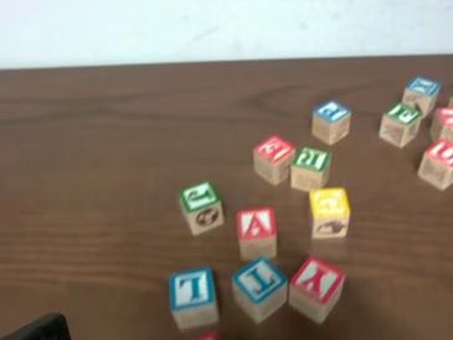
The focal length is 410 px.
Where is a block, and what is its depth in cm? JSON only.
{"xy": [317, 281], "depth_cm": 28.8}
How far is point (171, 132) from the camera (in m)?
0.458
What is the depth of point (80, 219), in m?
0.377
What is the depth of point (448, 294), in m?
0.309
